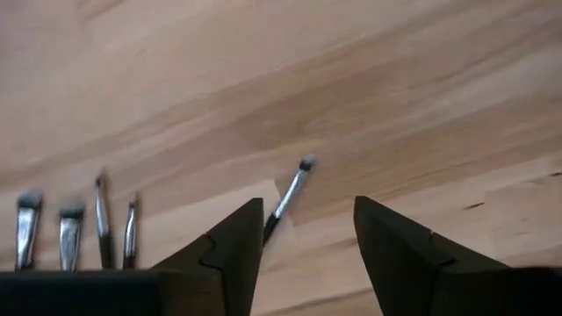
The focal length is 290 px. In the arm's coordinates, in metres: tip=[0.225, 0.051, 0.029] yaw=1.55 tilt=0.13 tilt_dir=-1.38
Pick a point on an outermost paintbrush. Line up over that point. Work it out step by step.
Outermost paintbrush: pixel (287, 197)
Spot straight below the gripper: (317, 162)
Error right in the image ≈ -0.016 m
Error up in the image ≈ -0.021 m
Image right, in the arm's axes = (cos(yaw), sin(yaw)) = (cos(1.55), sin(1.55)) = (0.021, 1.000)
Image up, in the arm's axes = (-sin(yaw), cos(yaw)) = (-1.000, 0.021)
Move = error right × image right + error up × image up = -0.016 × (0.021, 1.000) + (-0.021) × (-1.000, 0.021) = (0.021, -0.016) m
New position = tip + move = (0.225, 0.051) + (0.021, -0.016) = (0.246, 0.035) m
Distance to move = √(0.021² + (-0.016)²) = 0.026 m
Lined up before moving (within 0.02 m)? 0.026 ≥ 0.02, so no
